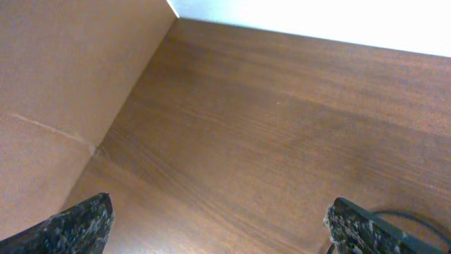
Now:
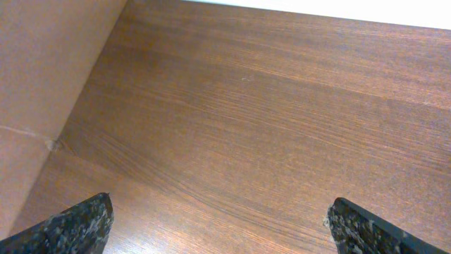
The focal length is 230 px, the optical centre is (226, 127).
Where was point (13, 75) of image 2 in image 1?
[72, 86]
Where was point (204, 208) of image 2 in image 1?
[230, 228]
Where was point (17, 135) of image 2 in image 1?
[67, 139]
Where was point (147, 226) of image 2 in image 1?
[174, 239]
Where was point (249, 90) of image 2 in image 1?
[284, 115]
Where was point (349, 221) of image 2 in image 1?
on the gripper
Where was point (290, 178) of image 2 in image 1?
[322, 208]
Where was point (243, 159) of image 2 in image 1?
[274, 183]
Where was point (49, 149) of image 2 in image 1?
[91, 154]
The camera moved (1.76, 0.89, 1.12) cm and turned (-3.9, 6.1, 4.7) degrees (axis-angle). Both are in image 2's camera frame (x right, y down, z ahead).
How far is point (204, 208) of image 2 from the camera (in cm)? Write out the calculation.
In image 1: (230, 228)
Lens distortion: small
Without the rotation = (230, 228) rotated by (3.9, -6.1, -4.7) degrees = (213, 210)
Disparity in x = 213 − 204 = 9 px, too small to triangulate
Estimated depth ≈ 40.1 cm
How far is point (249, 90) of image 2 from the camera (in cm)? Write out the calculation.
In image 1: (284, 115)
Lens distortion: small
Without the rotation = (284, 115) rotated by (3.9, -6.1, -4.7) degrees = (257, 96)
Disparity in x = 257 − 249 = 8 px, too small to triangulate
Estimated depth ≈ 44.6 cm
